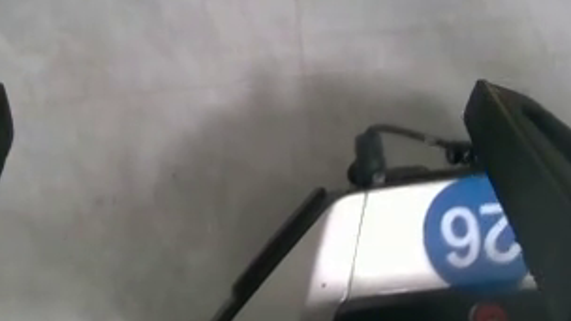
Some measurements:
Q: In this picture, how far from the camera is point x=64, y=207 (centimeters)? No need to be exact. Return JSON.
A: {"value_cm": 74}
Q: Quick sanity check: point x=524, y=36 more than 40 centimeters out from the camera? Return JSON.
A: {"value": true}
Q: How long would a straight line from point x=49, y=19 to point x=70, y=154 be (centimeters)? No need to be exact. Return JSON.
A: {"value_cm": 17}
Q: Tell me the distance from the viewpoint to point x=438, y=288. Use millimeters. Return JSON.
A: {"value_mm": 541}
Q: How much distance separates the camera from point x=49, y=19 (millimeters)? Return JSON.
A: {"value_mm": 734}
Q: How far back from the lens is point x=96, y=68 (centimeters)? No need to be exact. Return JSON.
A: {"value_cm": 74}
